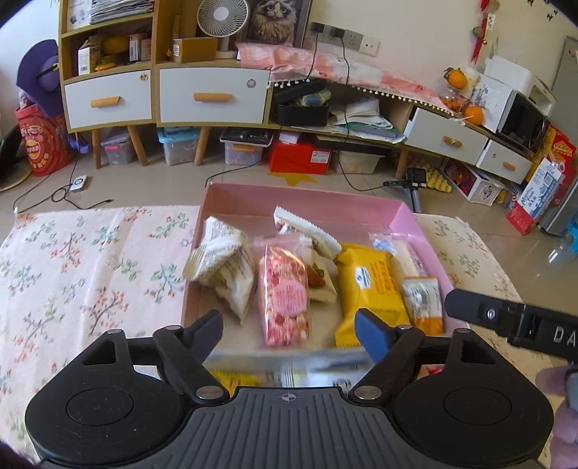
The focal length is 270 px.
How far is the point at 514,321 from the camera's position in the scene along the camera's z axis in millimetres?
96

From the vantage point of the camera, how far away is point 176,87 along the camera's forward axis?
2.302 feet

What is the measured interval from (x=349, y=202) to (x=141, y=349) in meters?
0.295

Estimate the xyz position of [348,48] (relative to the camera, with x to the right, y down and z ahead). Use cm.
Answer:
(25.2, -86.3, 90.1)

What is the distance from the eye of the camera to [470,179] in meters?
1.191

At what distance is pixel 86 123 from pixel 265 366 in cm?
104.3

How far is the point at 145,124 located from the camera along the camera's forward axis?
0.844 m

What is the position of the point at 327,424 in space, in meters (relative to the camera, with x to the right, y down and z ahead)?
(0.008, 0.038, 0.049)

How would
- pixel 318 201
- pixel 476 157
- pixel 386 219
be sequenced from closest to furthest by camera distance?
pixel 318 201 < pixel 386 219 < pixel 476 157

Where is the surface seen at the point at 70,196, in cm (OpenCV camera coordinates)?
(-81.2, -19.8, 74.0)

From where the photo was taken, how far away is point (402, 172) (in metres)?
1.122

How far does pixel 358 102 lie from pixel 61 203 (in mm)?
1188

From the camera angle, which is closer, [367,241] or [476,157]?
[367,241]

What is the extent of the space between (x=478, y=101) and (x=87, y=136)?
179.1 centimetres

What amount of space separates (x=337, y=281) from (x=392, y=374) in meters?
0.200

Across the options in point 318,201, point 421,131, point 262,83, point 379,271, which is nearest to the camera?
point 379,271

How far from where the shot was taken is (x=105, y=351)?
0.231 ft

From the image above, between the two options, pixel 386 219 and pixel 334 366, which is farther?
pixel 386 219

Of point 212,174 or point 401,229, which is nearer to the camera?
point 401,229

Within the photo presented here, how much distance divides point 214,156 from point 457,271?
96.5 cm

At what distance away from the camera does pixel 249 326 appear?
222 mm

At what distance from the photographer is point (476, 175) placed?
1132 millimetres

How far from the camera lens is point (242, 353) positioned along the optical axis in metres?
0.165
